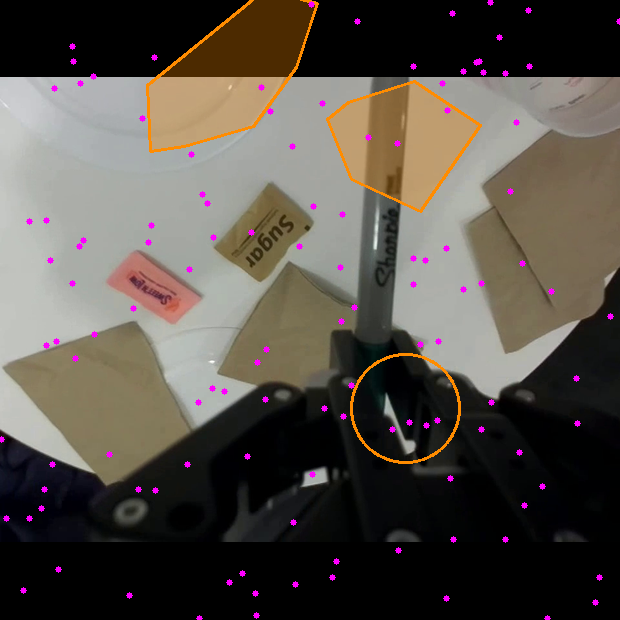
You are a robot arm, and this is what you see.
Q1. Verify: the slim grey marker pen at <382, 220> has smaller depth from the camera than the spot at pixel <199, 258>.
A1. yep

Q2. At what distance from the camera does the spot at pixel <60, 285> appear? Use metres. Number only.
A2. 0.331

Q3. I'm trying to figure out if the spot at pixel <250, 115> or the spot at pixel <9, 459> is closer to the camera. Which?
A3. spot at pixel <250, 115>

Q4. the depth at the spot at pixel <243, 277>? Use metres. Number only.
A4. 0.366

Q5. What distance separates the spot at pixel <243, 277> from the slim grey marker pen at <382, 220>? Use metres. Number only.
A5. 0.233

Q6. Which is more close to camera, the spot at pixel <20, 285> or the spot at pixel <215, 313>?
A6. spot at pixel <20, 285>

